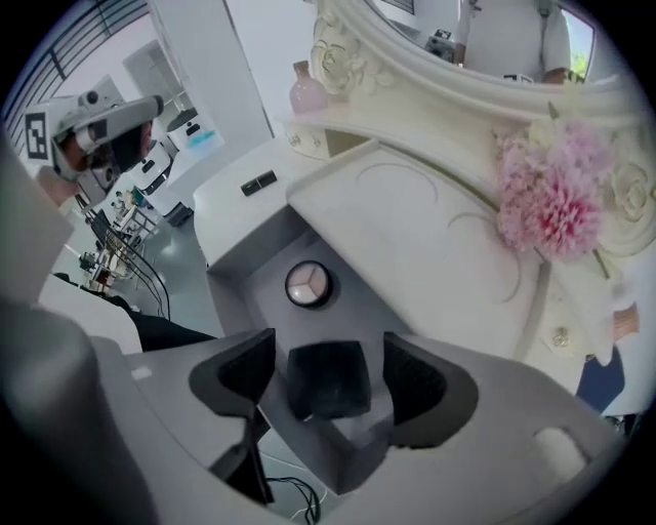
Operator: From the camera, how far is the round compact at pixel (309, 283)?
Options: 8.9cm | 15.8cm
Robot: 15.8cm
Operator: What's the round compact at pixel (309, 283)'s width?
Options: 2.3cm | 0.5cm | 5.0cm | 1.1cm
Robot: 5.0cm
